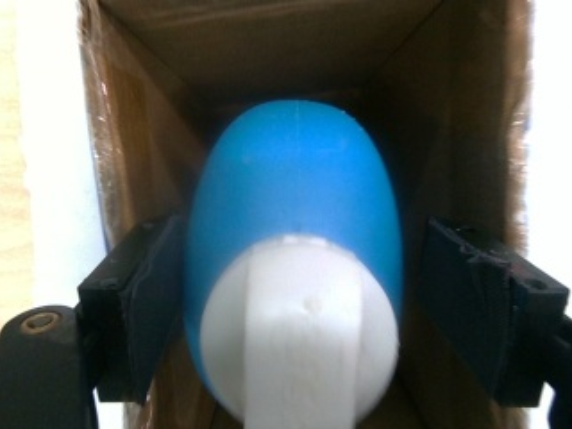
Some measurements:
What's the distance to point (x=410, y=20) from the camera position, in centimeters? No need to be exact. around 13 cm
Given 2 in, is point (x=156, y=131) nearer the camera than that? no
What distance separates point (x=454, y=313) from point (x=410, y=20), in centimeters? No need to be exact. around 9 cm
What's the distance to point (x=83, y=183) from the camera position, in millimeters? around 259 mm
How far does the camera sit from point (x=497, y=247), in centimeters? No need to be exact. around 8 cm
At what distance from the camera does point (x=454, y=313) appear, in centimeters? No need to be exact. around 8 cm
